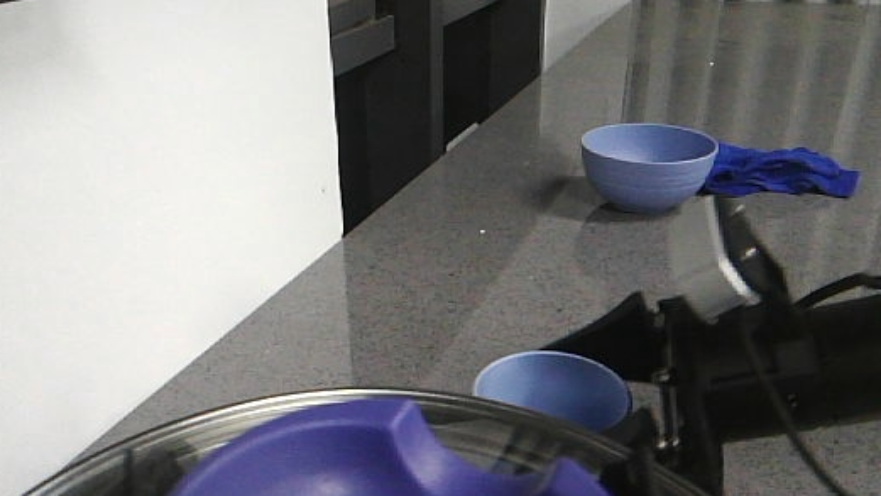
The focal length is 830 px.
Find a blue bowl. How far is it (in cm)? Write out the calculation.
Location: (648, 166)
Endpoints: (585, 169), (709, 169)
Size in the image = 709 - 585 = 124 px
Physical size ≈ 12.8 cm
Depth = focal length × physical size / size in the image = 830 × 12.8 / 124 = 85.7 cm
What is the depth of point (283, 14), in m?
0.720
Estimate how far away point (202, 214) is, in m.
0.660
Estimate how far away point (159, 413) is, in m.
0.609
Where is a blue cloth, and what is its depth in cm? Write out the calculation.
Location: (741, 171)
Endpoints: (780, 192), (783, 149)
Size in the image = √((783 - 780)² + (192 - 149)²) = 43 px
Physical size ≈ 5.2 cm
Depth = focal length × physical size / size in the image = 830 × 5.2 / 43 = 100.4 cm
